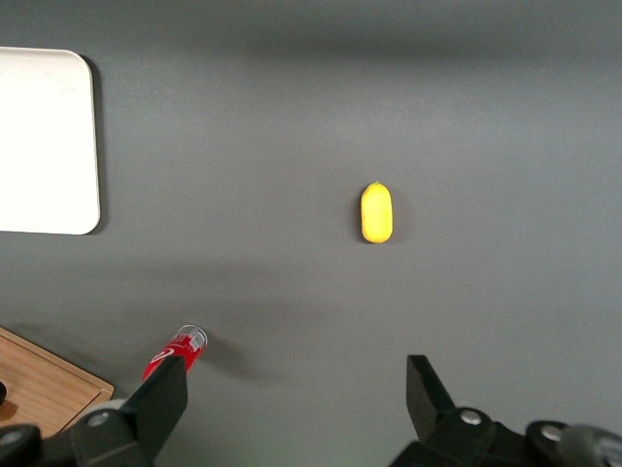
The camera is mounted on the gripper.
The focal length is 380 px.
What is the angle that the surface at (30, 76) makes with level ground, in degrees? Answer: 0
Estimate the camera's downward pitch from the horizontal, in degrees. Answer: 79
